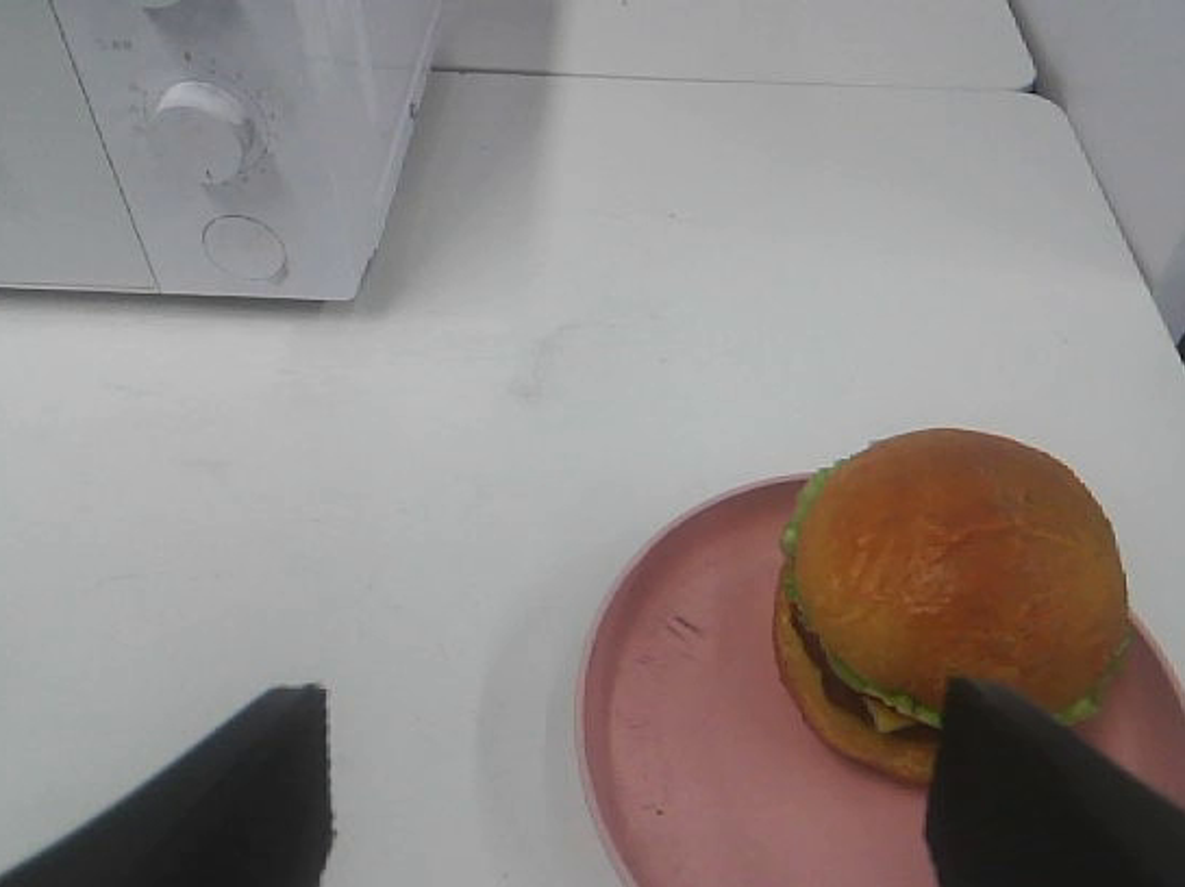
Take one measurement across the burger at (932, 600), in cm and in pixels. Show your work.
Physical size ≈ 11.3 cm
Edge pixels: (780, 661), (1111, 530)
Apparent size = √((1111 - 780)² + (661 - 530)²) = 356 px
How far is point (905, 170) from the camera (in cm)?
61.7
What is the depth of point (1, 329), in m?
0.50
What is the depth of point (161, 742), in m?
0.36
